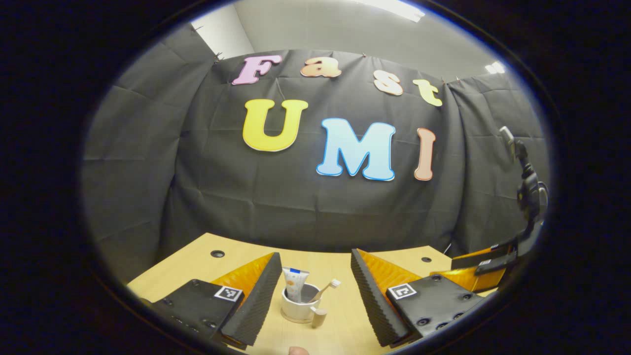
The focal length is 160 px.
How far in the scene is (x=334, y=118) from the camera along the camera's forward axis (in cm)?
80.0

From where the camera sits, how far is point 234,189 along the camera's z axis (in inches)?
31.47

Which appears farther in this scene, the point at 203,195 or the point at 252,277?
the point at 203,195

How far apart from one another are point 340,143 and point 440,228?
94.7cm

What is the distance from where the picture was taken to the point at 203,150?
2.608ft

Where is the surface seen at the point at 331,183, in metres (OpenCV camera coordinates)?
(0.082, 0.005, 0.800)

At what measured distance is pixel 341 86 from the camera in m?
0.80

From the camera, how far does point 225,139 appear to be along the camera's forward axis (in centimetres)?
79.9

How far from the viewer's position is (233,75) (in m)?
0.79

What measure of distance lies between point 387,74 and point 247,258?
1.50 m

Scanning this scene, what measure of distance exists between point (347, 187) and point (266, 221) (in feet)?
1.57

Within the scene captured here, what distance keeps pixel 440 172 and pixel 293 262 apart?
1032 millimetres

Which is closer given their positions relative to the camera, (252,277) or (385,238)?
(252,277)

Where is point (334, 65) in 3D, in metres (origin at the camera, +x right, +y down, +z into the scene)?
(0.135, -0.923, 0.800)

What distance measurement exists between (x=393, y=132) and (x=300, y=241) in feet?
2.87

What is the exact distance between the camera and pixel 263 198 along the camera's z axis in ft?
2.63

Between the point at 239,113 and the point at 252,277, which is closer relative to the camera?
the point at 252,277

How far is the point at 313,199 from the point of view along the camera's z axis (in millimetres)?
800

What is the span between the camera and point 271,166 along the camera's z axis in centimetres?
80.2

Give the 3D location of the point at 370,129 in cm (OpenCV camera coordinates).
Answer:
(30.6, -33.5, 79.6)

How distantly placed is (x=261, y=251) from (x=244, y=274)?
0.63 meters
